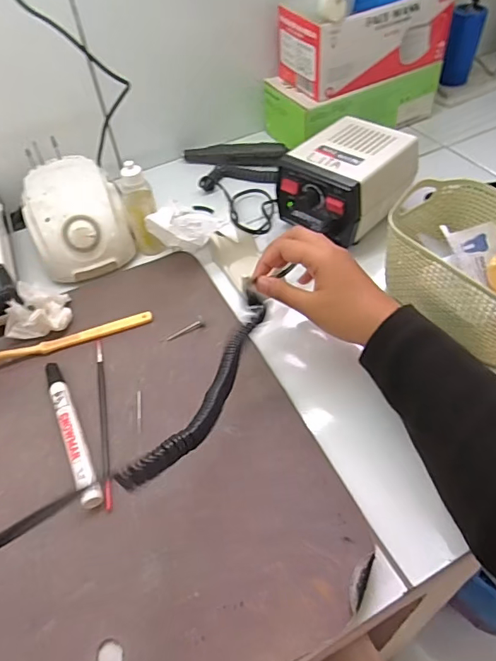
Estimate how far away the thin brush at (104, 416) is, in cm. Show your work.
Opposite edges: (99, 341), (108, 511)
True span across the line of sight ≈ 14.6 cm
Apparent span = √((108 − 99)² + (511 − 341)²) = 170 px
Focal length ≈ 470 px
Distance from the camera = focal length × true span / apparent span = 470 × 14.6 / 170 = 40.4 cm
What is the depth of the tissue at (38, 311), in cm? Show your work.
Opposite edges: (5, 310), (72, 310)
True span across the line of sight ≈ 6.5 cm
Apparent span = 72 − 5 = 67 px
Distance from the camera = focal length × true span / apparent span = 470 × 6.5 / 67 = 45.6 cm
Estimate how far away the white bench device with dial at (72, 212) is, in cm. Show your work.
Opposite edges: (52, 159), (97, 277)
True span across the line of sight ≈ 14.2 cm
Apparent span = √((97 − 52)² + (277 − 159)²) = 126 px
Distance from the camera = focal length × true span / apparent span = 470 × 14.2 / 126 = 53.0 cm
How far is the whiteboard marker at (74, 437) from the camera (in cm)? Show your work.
Opposite edges: (48, 363), (95, 508)
True span across the line of sight ≈ 12.7 cm
Apparent span = √((95 − 48)² + (508 − 363)²) = 152 px
Distance from the camera = focal length × true span / apparent span = 470 × 12.7 / 152 = 39.3 cm
